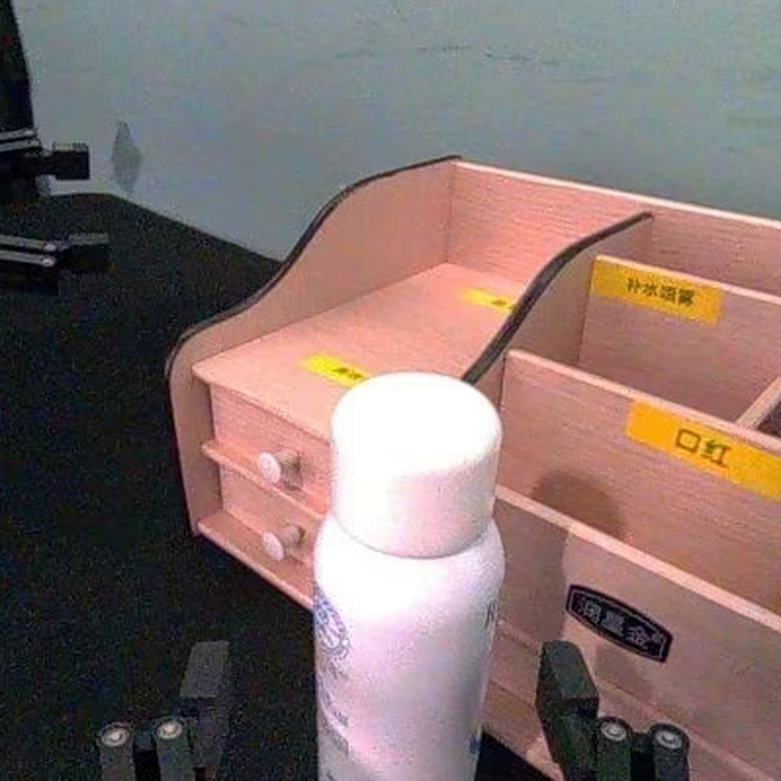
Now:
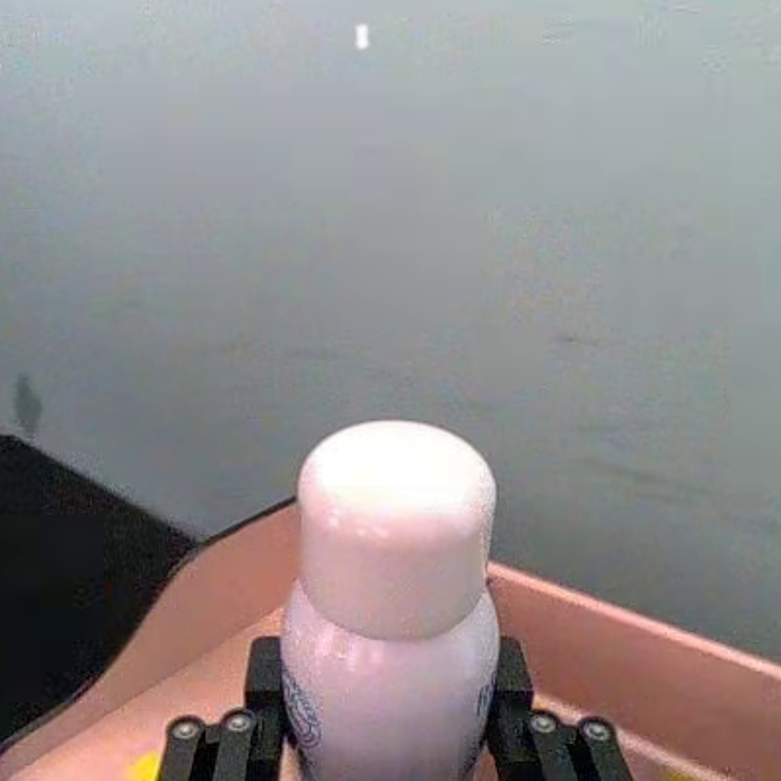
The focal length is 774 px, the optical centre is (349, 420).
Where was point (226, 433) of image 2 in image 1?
[340, 153]
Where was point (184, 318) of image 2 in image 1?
[301, 28]
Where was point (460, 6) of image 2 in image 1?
out of view
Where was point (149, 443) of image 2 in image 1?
[255, 177]
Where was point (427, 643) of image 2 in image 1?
moved
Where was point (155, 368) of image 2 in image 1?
[265, 92]
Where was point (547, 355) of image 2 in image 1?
[712, 5]
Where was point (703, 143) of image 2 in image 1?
out of view
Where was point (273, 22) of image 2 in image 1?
out of view
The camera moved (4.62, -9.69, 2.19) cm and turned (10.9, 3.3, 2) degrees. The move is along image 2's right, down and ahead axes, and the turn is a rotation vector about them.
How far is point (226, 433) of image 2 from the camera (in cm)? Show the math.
Same point in image 1: (340, 153)
Lens distortion: small
With the camera's turn undone = (340, 153) rotated by (-10.9, -3.3, -2) degrees = (290, 310)
Parallax in y = 310 - 433 = -123 px
Pixels from centre = 310 - 420 = -110 px
Depth = (focal length · move down - pixels from centre · move ahead) / parallax = (774 · (-9.69) - (-110) · 2.19) / (-123) = (-7500.06 - (-240.9)) / (-123) = -7259.16 / (-123) = 59.0 cm
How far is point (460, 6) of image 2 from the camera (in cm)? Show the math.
Same point in image 1: out of view, so can't triangulate
Depth by eye ≈ 35.8 cm
